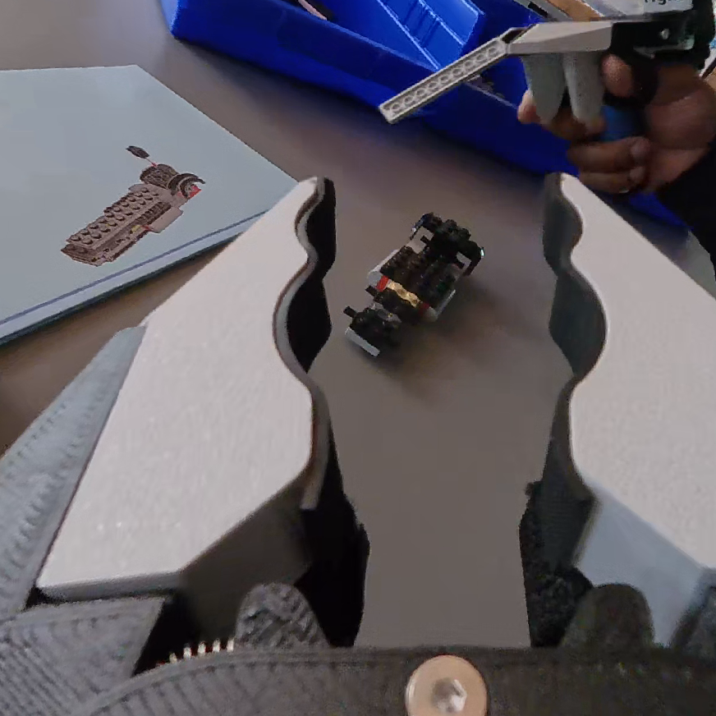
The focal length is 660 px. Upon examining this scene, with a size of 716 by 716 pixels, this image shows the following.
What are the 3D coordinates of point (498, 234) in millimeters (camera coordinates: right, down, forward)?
(100, -89, 439)

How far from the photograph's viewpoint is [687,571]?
6.3 centimetres

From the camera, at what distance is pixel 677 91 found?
38.0cm

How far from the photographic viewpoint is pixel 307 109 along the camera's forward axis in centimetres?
44.0

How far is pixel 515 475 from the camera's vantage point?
0.867 ft

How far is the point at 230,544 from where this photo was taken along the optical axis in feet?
0.234

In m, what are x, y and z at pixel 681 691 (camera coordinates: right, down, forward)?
(0.025, 0.025, 0.053)

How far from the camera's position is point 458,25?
47.7 cm

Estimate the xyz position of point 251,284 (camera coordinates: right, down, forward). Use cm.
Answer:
(-1.5, -1.2, 10.3)

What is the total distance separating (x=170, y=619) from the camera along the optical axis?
0.224 ft

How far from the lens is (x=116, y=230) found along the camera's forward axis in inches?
10.10

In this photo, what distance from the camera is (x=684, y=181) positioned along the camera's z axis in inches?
16.62
